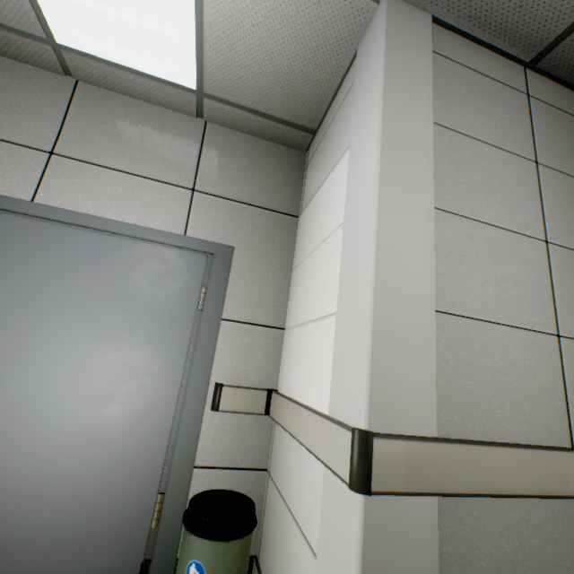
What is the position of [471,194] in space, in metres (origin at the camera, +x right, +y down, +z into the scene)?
(0.91, -0.46, 1.42)

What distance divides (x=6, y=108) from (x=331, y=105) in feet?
7.85

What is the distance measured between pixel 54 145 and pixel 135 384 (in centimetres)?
185

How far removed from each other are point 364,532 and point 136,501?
61.8 inches

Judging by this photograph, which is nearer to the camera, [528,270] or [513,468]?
[513,468]

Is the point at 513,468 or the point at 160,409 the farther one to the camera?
the point at 160,409

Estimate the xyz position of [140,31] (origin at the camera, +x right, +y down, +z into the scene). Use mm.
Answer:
(-956, -1663, 1870)

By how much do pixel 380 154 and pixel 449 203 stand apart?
0.42m

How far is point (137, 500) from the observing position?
178cm

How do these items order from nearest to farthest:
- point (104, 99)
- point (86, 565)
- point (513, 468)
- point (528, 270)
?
point (513, 468)
point (528, 270)
point (86, 565)
point (104, 99)

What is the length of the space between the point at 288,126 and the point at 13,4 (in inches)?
74.8

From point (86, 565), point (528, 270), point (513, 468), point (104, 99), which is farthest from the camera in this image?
point (104, 99)

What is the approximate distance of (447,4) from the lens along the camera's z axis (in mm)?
1545

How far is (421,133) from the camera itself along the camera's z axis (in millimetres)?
1364

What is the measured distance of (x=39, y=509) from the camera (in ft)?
5.39

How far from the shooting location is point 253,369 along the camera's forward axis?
2160 millimetres

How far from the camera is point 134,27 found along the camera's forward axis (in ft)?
6.07

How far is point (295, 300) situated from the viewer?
216 cm

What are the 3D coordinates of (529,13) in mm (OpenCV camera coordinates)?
(1298, -1466, 1535)

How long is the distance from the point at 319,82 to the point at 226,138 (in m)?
0.92

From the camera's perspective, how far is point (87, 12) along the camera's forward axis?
5.90 ft

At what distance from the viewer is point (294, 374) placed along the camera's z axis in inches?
72.9

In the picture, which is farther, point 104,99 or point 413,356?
point 104,99
